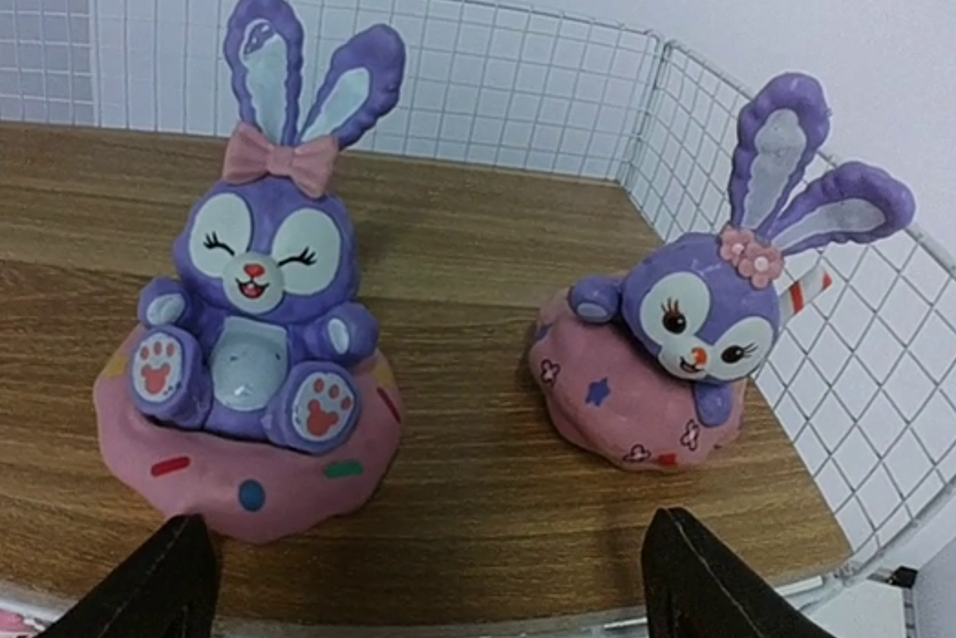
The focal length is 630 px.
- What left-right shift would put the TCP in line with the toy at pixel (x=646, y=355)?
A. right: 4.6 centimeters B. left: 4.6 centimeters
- A
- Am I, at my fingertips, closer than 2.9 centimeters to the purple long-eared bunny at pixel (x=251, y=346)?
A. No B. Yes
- A
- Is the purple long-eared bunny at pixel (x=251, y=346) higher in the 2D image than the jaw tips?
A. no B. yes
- B
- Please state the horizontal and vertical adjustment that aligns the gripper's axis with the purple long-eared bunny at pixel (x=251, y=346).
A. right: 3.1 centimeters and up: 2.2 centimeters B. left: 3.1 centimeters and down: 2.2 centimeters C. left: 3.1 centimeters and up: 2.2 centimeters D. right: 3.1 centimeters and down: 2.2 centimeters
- C
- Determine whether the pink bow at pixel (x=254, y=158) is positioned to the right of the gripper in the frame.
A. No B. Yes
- A
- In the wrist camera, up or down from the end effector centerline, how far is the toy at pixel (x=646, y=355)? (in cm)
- up: 0.9 centimeters
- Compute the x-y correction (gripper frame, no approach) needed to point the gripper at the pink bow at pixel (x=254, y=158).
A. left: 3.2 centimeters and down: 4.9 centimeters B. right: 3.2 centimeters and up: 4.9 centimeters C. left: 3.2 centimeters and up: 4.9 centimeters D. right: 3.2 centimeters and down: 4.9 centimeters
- C
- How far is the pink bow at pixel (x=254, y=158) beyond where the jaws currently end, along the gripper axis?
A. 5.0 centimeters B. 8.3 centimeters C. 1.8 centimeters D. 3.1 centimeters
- A
